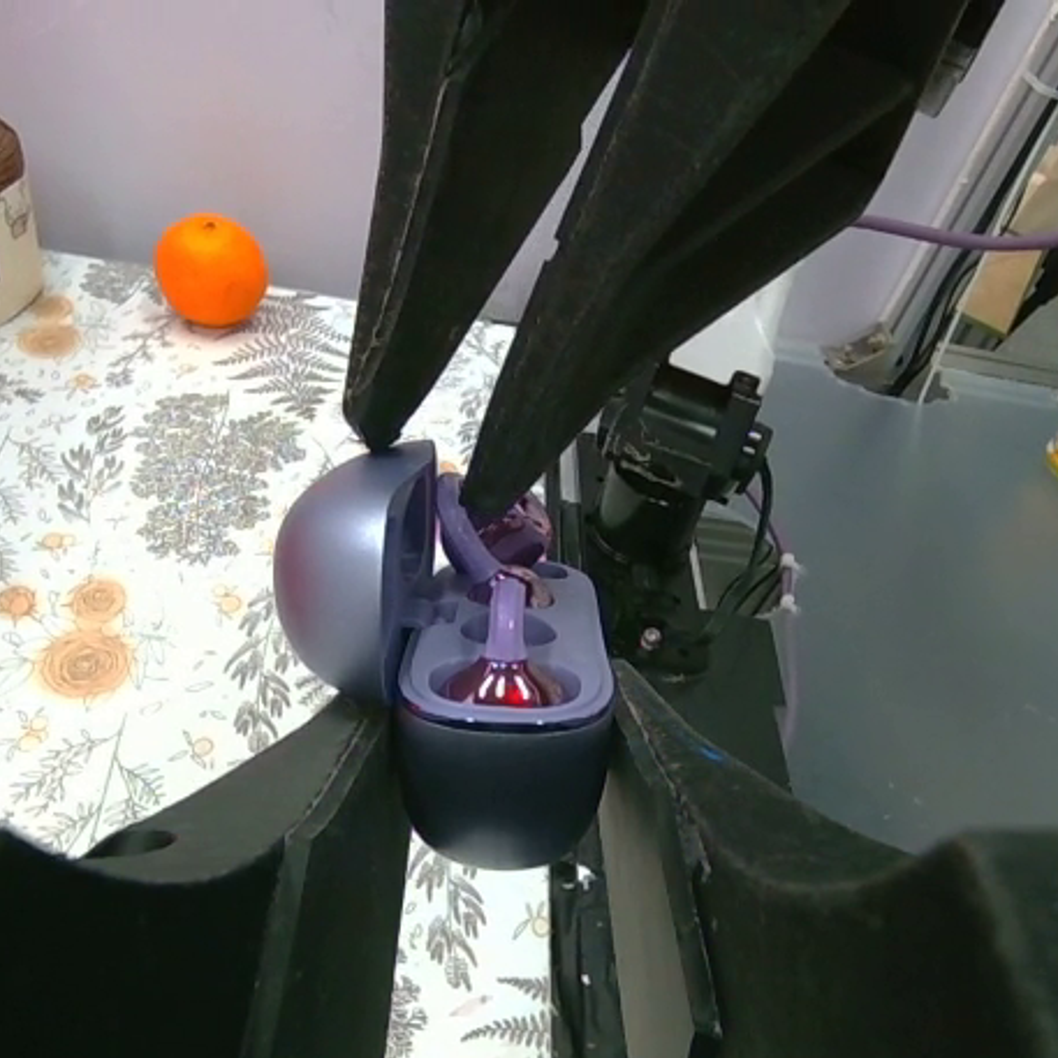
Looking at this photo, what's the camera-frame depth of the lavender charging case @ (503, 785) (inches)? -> 4.1 in
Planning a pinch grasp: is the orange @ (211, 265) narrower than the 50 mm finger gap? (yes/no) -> no
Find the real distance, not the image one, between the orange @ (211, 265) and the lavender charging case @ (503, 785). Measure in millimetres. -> 598 mm
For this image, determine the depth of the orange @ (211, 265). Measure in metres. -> 0.617 m
